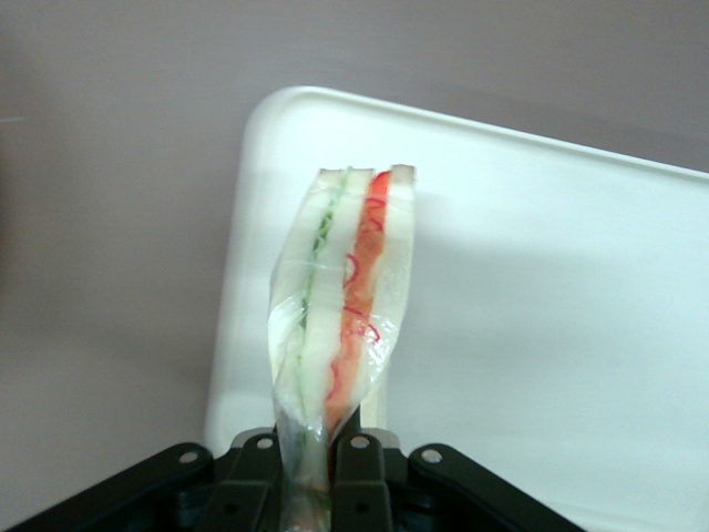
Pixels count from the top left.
What's the 3D distance the point at x=89, y=100 to the point at x=654, y=40? Round it.
Straight-line distance, the point at x=89, y=100 to the point at x=654, y=40: 34 centimeters.

The point at x=23, y=180 and the point at x=302, y=435: distance? Round it.
The distance separating the point at x=23, y=180 and the point at x=302, y=435 is roughly 27 centimeters.

How far into the scene is the point at x=302, y=435, counting from the camera? Round it.
In camera coordinates, the point at x=302, y=435 has a depth of 13 centimeters.

Farther one, the point at x=641, y=480 or the point at x=654, y=40?
Looking at the point at x=641, y=480 and the point at x=654, y=40, the one further back is the point at x=641, y=480.

Tell me the distance between the camera and the point at x=548, y=126. Round it.
The range from the camera to the point at x=548, y=126 is 26 centimeters.

